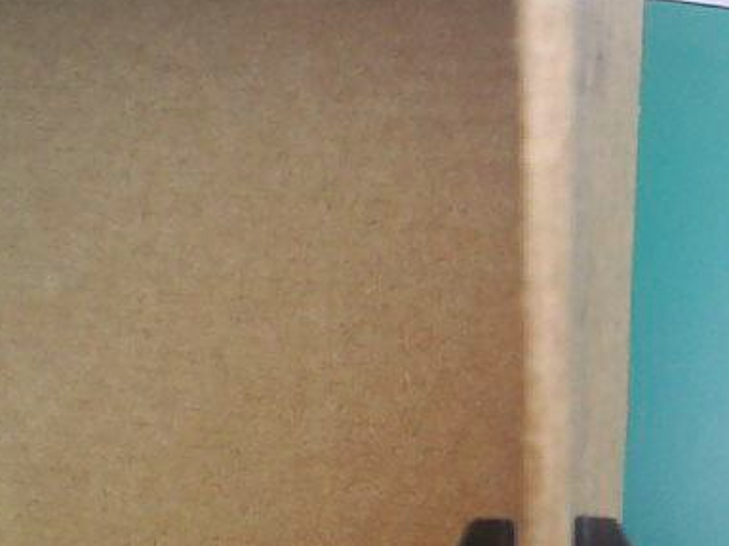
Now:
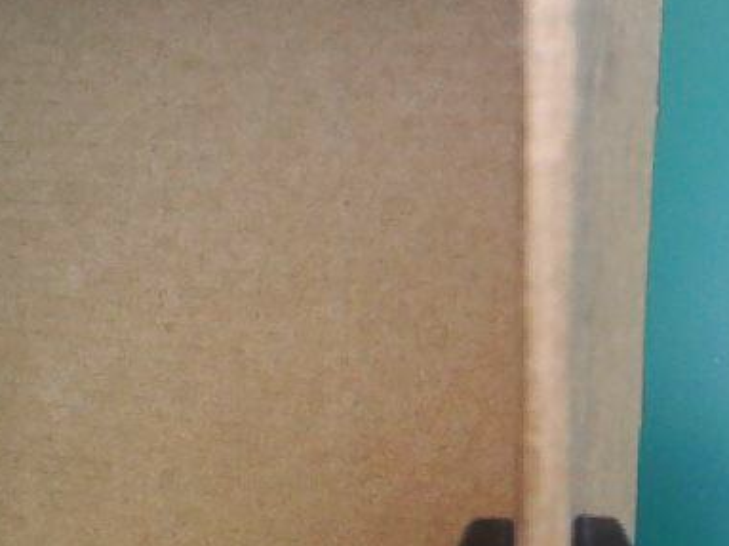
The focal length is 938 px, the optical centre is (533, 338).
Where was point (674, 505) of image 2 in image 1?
hidden
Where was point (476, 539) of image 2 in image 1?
on the gripper
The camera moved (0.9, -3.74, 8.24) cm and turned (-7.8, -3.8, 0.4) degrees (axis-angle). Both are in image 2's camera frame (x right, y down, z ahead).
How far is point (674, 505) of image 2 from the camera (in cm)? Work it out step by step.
Match in image 1: hidden, so can't triangulate
Depth ≈ 36.4 cm
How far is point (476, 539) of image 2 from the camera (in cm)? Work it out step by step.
Match in image 1: it moves with the camera, so can't triangulate
Depth ≈ 11.0 cm
